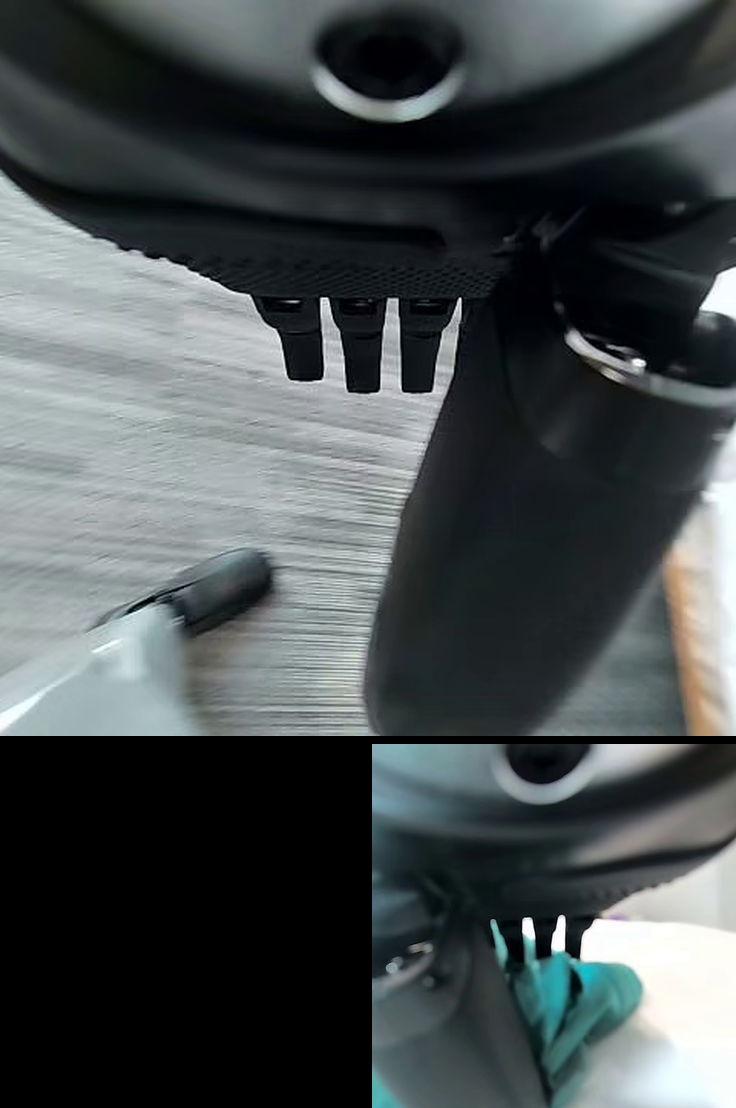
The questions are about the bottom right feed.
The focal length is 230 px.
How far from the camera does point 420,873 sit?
0.05m

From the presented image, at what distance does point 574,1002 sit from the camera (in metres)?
0.10

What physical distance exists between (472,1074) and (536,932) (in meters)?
0.06

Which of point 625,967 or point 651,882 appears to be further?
point 625,967

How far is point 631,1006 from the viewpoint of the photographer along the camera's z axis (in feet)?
0.41

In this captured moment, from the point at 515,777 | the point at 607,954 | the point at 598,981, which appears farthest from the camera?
the point at 607,954

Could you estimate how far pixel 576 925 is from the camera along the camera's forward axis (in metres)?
0.11

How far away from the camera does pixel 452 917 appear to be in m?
0.06

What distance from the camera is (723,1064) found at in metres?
0.10

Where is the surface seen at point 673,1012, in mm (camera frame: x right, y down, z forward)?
(64, 47, 125)

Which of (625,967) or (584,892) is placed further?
(625,967)

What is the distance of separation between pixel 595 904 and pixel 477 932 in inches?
1.58

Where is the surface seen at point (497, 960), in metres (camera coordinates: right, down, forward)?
(-0.018, 0.011, 0.072)

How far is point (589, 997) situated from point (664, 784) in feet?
0.26

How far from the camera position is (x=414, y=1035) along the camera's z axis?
0.05 m

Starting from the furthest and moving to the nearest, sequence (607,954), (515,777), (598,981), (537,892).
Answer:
(607,954) → (598,981) → (537,892) → (515,777)

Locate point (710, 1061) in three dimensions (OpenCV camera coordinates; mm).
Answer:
(64, 56, 96)

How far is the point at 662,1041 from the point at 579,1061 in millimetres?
40

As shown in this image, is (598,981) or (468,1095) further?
(598,981)

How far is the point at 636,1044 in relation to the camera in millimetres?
107

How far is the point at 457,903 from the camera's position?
62 mm

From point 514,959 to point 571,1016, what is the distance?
0.04m

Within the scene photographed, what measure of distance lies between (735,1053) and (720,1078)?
13mm
